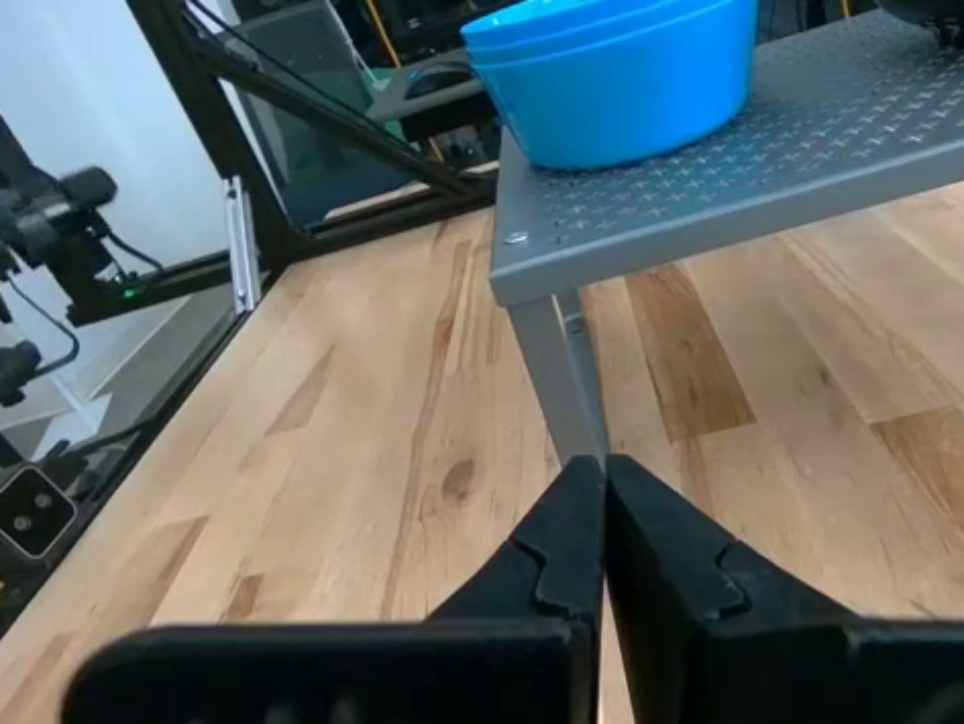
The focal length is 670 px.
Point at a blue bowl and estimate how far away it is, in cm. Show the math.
Pixel: (606, 102)
Edge pixels: (506, 122), (750, 63)
Span in pixels = sqrt((750 - 506)^2 + (122 - 63)^2) = 251 px
Actual span ≈ 9.6 cm
Distance from the camera = focal length * actual span / span in pixels = 670 * 9.6 / 251 = 25.6 cm
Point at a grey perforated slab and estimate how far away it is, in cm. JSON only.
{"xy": [883, 115], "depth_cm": 22.7}
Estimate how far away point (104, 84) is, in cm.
239.3
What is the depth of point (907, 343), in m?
0.337
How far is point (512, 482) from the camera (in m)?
0.335
